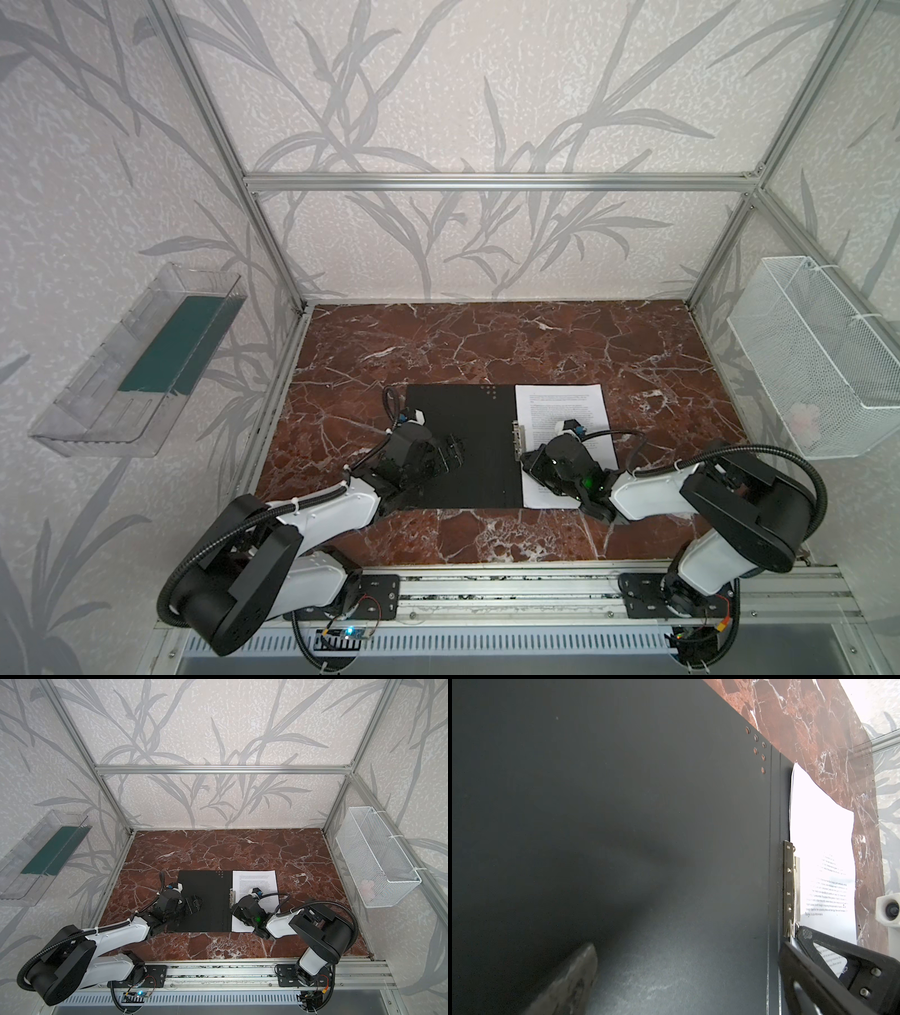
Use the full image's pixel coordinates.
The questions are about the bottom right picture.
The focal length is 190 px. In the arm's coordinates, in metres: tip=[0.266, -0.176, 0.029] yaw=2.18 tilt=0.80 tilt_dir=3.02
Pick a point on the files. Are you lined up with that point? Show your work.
Files: pixel (821, 831)
Going straight down, the gripper lands at: (657, 939)
Gap right in the image: about 0.274 m
Gap up in the image: about 0.090 m
Image right, in the arm's axes = (cos(yaw), sin(yaw)) = (cos(2.18), sin(2.18)) = (-0.572, 0.820)
Image up, in the arm's axes = (-sin(yaw), cos(yaw)) = (-0.820, -0.572)
Move = gap right * image right + gap up * image up = 0.274 * (-0.572, 0.820) + 0.090 * (-0.820, -0.572) = (-0.231, 0.173) m
Goal = tip + move = (0.266, -0.176) + (-0.231, 0.173) = (0.035, -0.003) m
Length of the move = sqrt((-0.231)^2 + 0.173^2) = 0.289 m
Lined up (within 0.02 m)? 0.289 >= 0.02, so no
